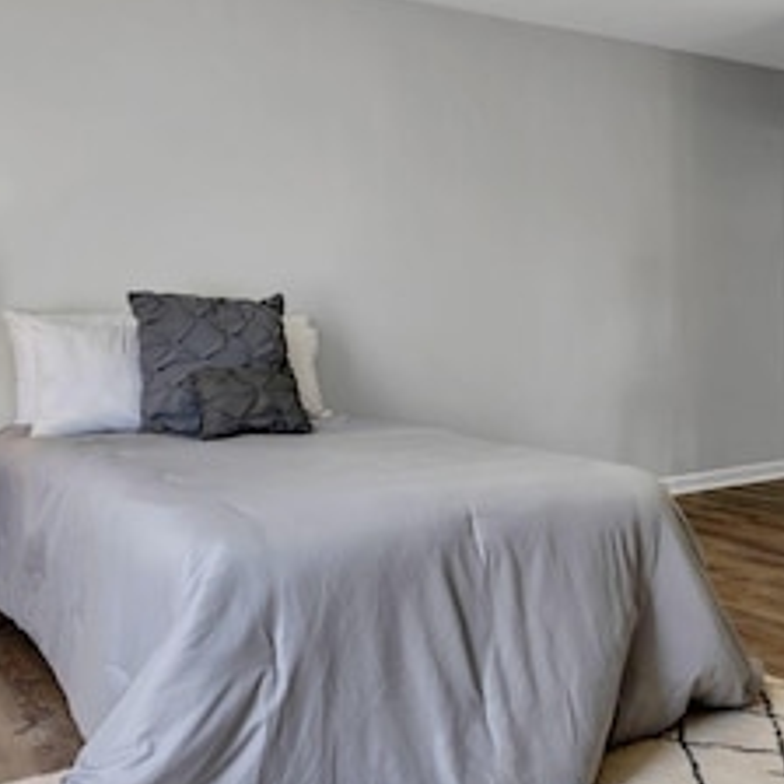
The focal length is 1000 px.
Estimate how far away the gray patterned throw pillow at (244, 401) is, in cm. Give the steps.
Endpoints: (197, 420), (311, 413)
Physical size ~ 35.8 cm
Apparent size = sqrt((311 - 197)**2 + (420 - 413)**2) = 114 px
Depth = focal length * physical size / apparent size = 1000 * 35.8 / 114 = 314.0 cm
